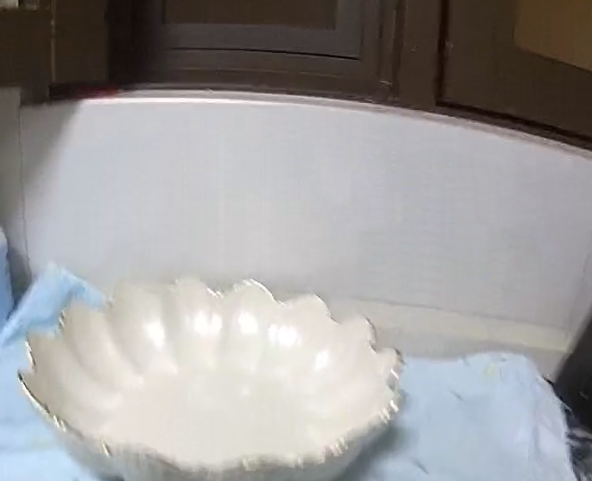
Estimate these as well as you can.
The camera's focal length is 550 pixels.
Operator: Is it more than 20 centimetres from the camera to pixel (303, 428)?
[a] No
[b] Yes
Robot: [b] Yes
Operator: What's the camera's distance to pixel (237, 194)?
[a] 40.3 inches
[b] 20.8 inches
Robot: [b] 20.8 inches
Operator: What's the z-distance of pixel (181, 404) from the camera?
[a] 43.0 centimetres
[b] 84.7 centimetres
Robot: [a] 43.0 centimetres
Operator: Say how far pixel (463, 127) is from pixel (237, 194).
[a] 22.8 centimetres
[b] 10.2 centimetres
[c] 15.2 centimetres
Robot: [a] 22.8 centimetres
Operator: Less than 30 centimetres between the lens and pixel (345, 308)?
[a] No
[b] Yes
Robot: [a] No
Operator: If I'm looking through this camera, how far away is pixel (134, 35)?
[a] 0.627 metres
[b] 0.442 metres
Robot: [a] 0.627 metres
